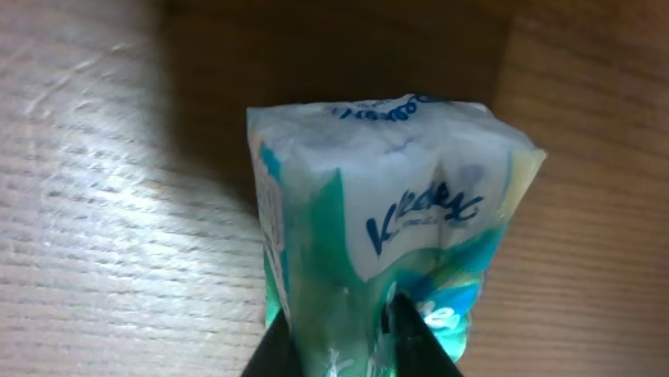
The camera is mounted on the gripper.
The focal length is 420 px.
Query: As seen in the photo, which lies farther from the camera: point 308,148 or point 599,341? Reply in plain English.
Result: The farther one is point 599,341.
Query: As seen in the photo, which lies farther from the camera: point 46,284 or point 486,157? Reply in plain English.
Result: The farther one is point 46,284.
Query: how far away is point 520,173 from the camera in this shot
(in inches) Reply in plain English.
Result: About 3.0 inches from the camera.
Query: From the camera, how far is point 62,189, in inches? Reply in plain English.
Result: I'd say 3.3 inches.
Query: What is the depth value of point 172,264, in inches? Reply in plain English.
Result: Maybe 3.8 inches.
Query: how far apart point 62,189 and point 172,264
(in inches) Reply in plain English.
Result: My estimate is 1.1 inches.
